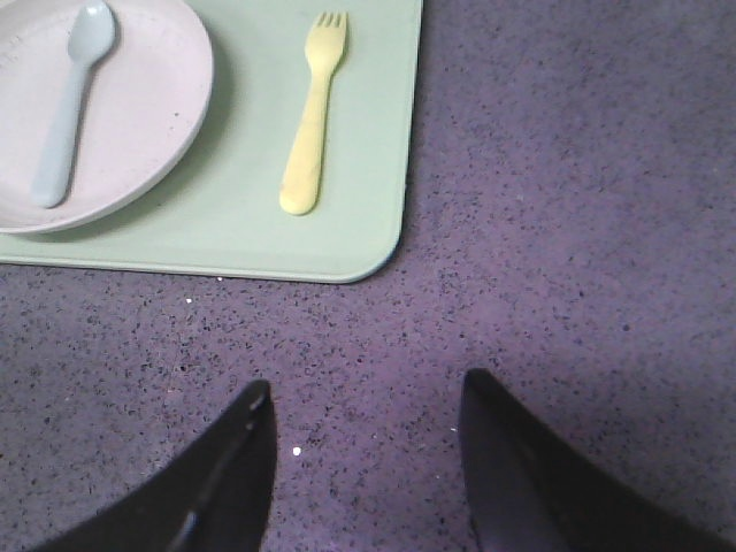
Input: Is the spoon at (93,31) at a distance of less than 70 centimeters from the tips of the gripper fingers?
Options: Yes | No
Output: Yes
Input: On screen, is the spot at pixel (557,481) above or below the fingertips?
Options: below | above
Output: below
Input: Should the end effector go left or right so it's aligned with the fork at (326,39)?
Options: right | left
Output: left
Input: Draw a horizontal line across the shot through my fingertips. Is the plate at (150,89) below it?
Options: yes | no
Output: no
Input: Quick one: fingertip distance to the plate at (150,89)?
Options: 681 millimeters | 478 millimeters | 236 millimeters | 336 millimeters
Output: 336 millimeters
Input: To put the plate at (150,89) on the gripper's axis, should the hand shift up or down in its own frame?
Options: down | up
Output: up
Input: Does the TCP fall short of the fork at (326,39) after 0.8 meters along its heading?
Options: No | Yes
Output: No
